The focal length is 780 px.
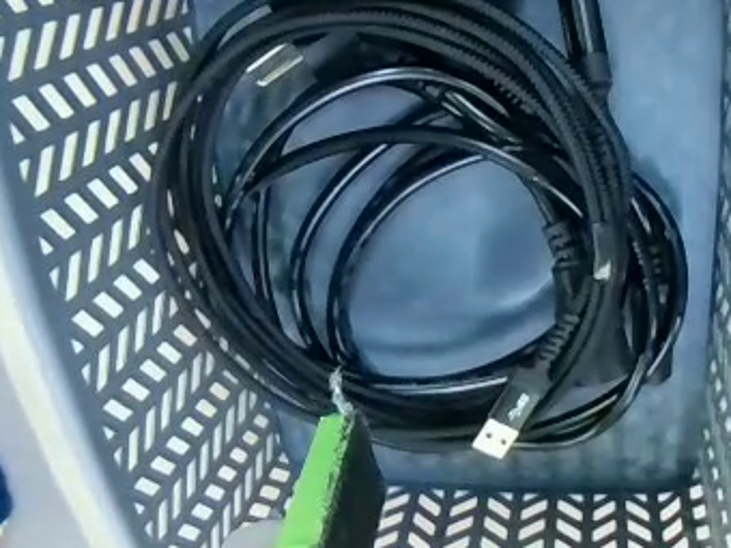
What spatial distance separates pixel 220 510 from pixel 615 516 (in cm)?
17.8

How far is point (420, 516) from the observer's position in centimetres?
35.8

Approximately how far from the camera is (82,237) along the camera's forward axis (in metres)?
0.24

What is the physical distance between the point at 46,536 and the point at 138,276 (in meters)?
2.29

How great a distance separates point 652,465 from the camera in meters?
0.34

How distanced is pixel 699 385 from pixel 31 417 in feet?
6.40

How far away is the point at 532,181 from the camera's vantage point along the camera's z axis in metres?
0.25

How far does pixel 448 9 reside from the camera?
0.23 m

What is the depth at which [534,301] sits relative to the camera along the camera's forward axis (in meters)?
0.31

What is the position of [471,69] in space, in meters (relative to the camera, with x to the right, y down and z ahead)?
(0.033, -0.065, 0.242)

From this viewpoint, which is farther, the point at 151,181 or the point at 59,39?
the point at 151,181

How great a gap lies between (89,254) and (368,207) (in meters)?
0.11

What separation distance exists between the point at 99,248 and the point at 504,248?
154 mm

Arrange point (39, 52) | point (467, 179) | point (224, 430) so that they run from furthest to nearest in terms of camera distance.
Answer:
point (224, 430) → point (467, 179) → point (39, 52)

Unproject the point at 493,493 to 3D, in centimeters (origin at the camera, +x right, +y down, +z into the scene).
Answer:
(6.0, 10.6, 36.3)

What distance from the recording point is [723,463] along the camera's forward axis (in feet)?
0.88

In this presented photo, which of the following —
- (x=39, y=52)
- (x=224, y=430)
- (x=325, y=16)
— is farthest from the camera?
(x=224, y=430)

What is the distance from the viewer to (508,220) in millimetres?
300

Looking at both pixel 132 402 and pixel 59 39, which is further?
pixel 132 402

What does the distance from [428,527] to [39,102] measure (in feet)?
0.82

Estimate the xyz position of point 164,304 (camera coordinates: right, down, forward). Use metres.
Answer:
(-0.077, 0.012, 0.291)

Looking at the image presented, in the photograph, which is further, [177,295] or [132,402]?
[177,295]

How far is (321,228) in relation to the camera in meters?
0.32
